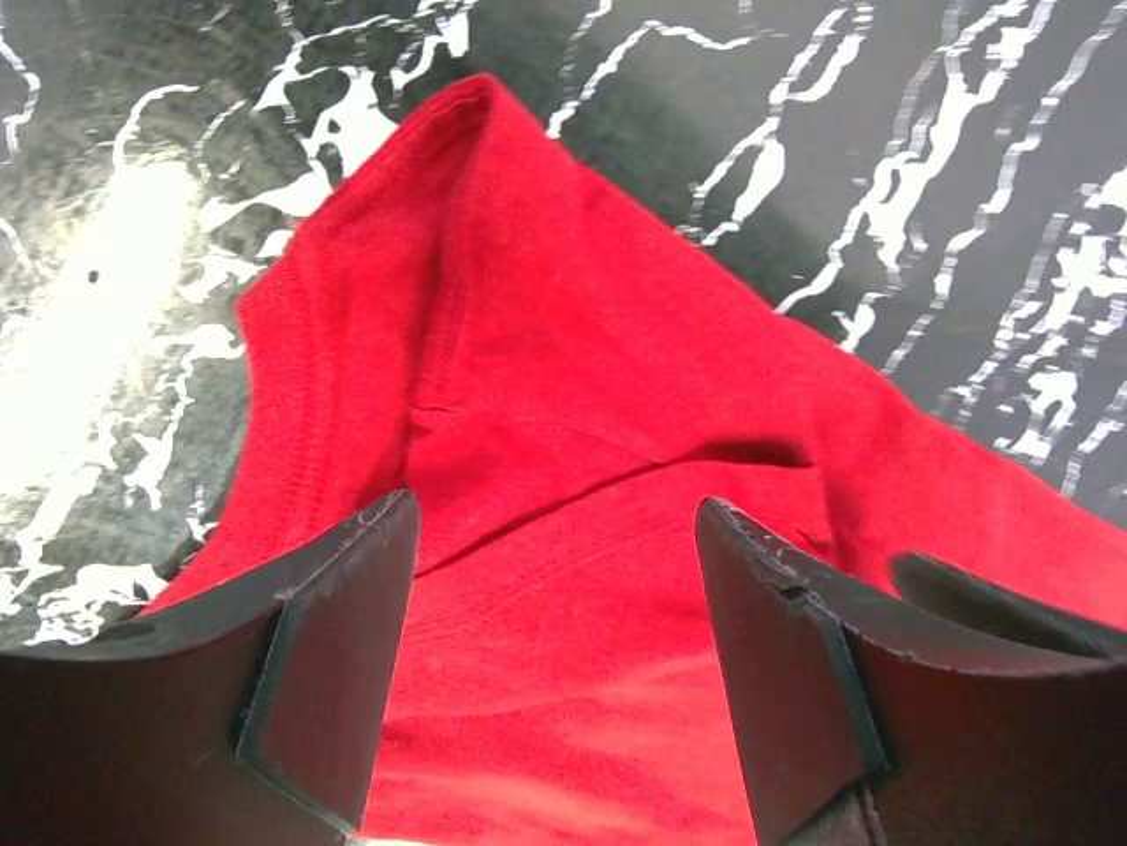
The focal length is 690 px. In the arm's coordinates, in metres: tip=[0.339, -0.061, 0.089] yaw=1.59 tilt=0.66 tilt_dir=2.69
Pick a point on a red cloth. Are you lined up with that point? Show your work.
Red cloth: at (483, 333)
Going straight down, the gripper lands at: (486, 431)
Gap right in the image ~ -0.001 m
Gap up in the image ~ 0.031 m
Image right, in the arm's axes = (cos(yaw), sin(yaw)) = (cos(1.59), sin(1.59)) = (-0.019, 1.000)
Image up, in the arm's axes = (-sin(yaw), cos(yaw)) = (-1.000, -0.019)
Move = gap right * image right + gap up * image up = -0.001 * (-0.019, 1.000) + 0.031 * (-1.000, -0.019) = (-0.031, -0.002) m
Target = tip + move = (0.339, -0.061) + (-0.031, -0.002) = (0.308, -0.063) m
Distance to move = sqrt((-0.031)**2 + (-0.002)**2) = 0.031 m
Lined up (within 0.02 m)? 0.031 >= 0.02, so no
